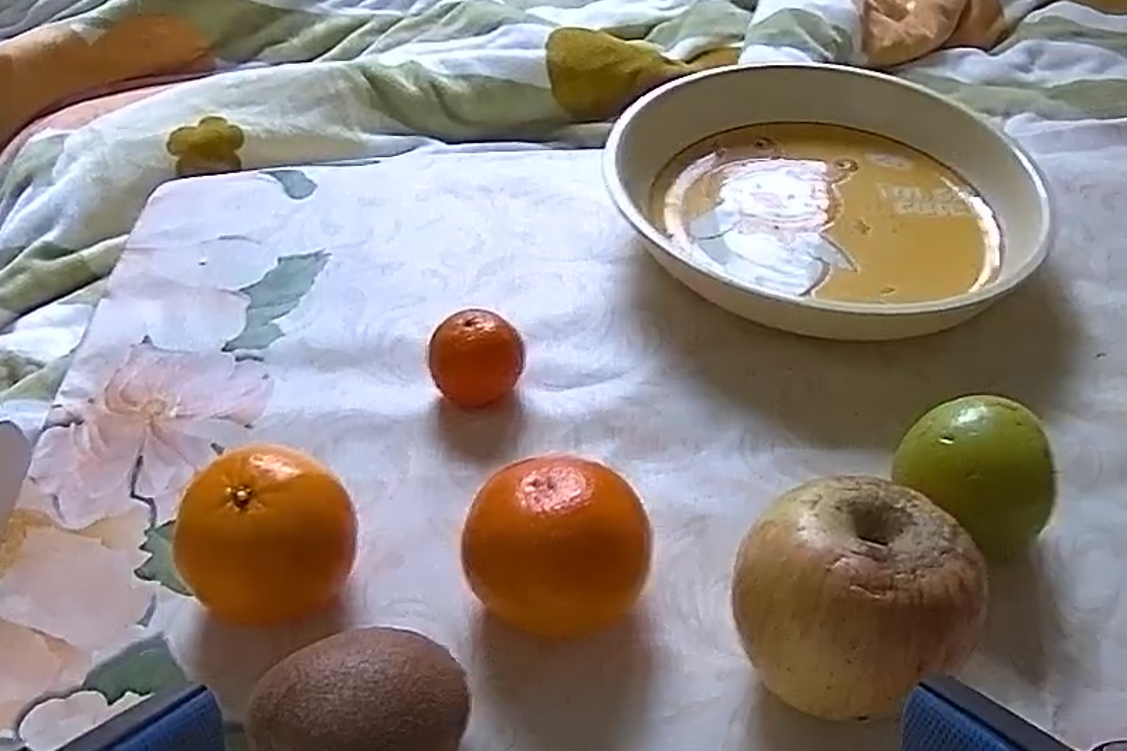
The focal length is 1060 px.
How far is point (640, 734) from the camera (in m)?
0.300
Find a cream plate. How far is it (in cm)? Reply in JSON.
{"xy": [830, 305], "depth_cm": 37.2}
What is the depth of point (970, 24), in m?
0.980
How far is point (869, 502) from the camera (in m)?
0.287
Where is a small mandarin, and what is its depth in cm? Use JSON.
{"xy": [475, 357], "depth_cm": 37.9}
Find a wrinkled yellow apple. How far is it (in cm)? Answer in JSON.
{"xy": [858, 595], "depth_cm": 26.0}
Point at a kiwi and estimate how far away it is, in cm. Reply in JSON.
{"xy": [359, 726], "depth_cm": 26.5}
